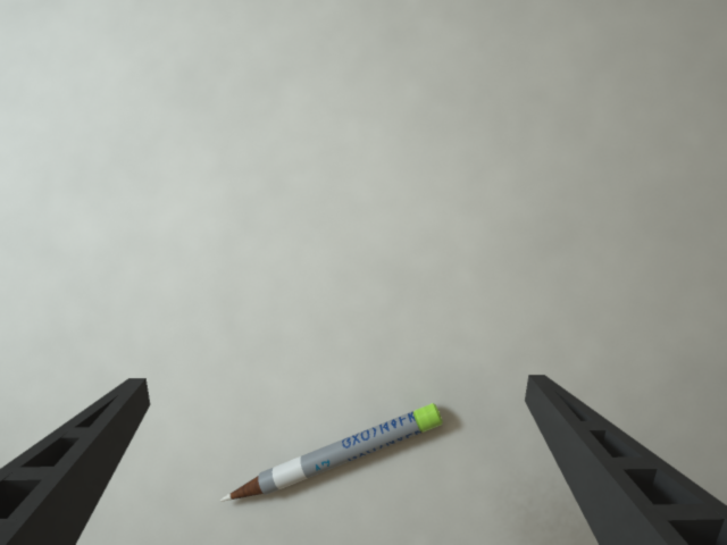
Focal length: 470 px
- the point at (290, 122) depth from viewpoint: 27.0 cm
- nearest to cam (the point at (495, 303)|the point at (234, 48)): The point at (495, 303)
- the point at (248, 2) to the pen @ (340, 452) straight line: 26.8 cm
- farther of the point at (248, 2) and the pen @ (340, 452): The point at (248, 2)
